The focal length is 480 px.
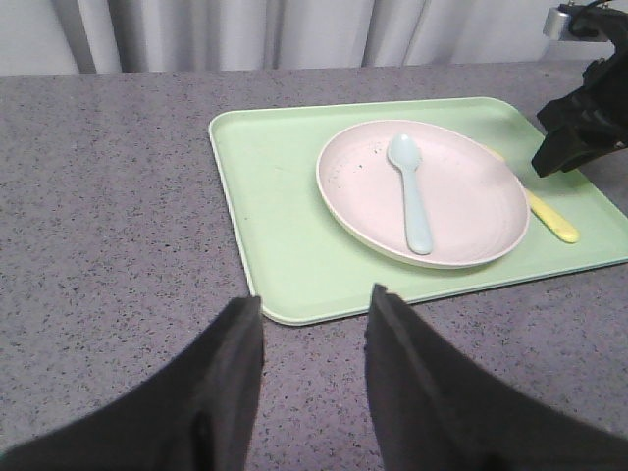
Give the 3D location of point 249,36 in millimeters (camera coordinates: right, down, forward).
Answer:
(-80, -217, 593)

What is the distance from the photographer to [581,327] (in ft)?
1.280

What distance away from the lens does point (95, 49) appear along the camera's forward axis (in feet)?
1.813

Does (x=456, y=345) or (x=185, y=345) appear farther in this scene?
(x=456, y=345)

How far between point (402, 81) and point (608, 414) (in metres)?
0.448

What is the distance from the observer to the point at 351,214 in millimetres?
438

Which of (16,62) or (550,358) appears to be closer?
(550,358)

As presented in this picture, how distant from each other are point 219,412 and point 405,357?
0.034 metres

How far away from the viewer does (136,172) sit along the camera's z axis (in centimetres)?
45.0

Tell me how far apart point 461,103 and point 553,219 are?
20.4cm

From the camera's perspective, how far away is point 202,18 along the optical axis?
1.930 ft

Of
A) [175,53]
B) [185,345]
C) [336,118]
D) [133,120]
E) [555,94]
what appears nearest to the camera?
[185,345]

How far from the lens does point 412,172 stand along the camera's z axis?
0.481 m

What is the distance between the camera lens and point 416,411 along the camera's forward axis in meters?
0.080

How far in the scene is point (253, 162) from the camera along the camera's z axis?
0.480 m

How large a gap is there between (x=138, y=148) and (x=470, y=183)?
0.332m

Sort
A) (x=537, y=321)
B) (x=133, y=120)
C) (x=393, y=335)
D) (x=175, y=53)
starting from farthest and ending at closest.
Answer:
1. (x=175, y=53)
2. (x=133, y=120)
3. (x=537, y=321)
4. (x=393, y=335)

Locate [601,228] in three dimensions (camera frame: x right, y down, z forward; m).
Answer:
(0.282, 0.014, 0.477)

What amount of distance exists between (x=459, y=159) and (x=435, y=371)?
0.454 metres

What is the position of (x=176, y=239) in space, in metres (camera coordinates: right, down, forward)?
(-0.115, 0.022, 0.399)

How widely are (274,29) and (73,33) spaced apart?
234 millimetres

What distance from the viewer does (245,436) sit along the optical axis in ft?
0.328

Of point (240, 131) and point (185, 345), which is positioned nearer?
point (185, 345)
